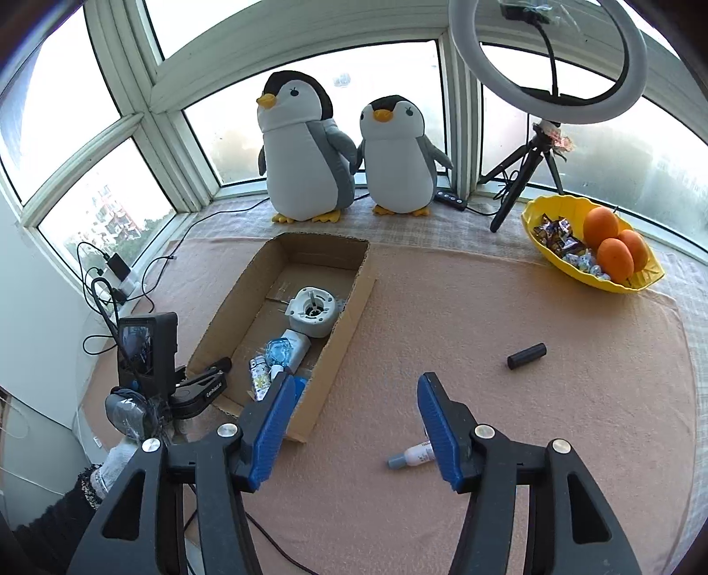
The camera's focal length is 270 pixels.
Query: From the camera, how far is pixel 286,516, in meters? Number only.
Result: 0.230
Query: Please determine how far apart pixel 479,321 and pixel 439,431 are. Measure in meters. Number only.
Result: 0.278
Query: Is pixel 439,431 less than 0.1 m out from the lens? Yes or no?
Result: yes
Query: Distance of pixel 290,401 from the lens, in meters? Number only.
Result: 0.106
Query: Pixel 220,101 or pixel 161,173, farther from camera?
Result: pixel 161,173
